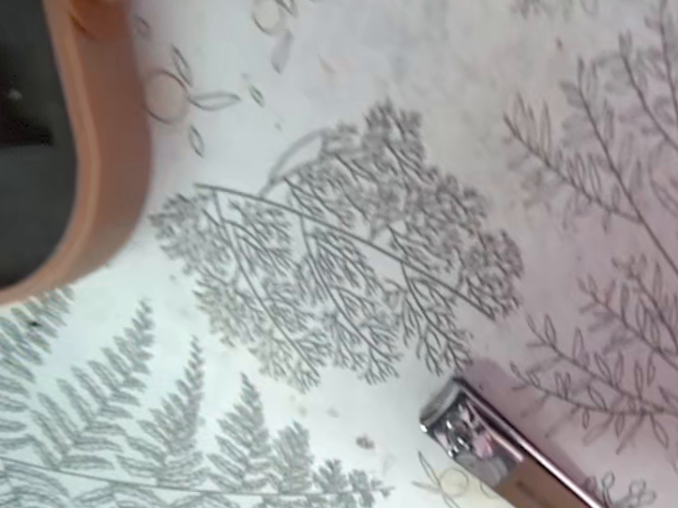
Quick one: the spot at pixel (x=580, y=31) or the spot at pixel (x=245, y=378), which is farther out from the camera? Answer: The spot at pixel (x=245, y=378).
If I'm looking through this camera, how far away is the spot at pixel (x=534, y=86)? Answer: 0.123m.
How far does the spot at pixel (x=47, y=59) lie from the point of view of this shot? Answer: 0.131m.
Could you estimate how far the spot at pixel (x=594, y=338) is from the camera? Answer: 0.127m.
Measure how far the spot at pixel (x=534, y=86) and the spot at pixel (x=245, y=378) are from each other. Answer: 0.084m.
Along the viewing direction, how far away is the spot at pixel (x=224, y=121)? Answer: 0.138m.
In the actual world, the spot at pixel (x=467, y=221) is how far from the spot at pixel (x=224, y=121)? Answer: 0.052m.
